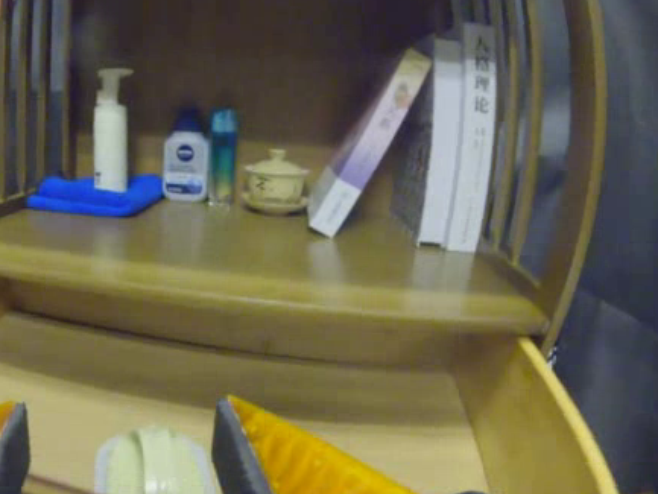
Measure point [523, 199] to point [341, 280], straight line. I need it in centimeters. Answer: Around 19.8 centimetres
the depth at point [523, 199], in centimeters? Answer: Around 43.7 centimetres
Give me the range from the camera to point [183, 79]. I need it in centimeters. Answer: Around 61.0 centimetres
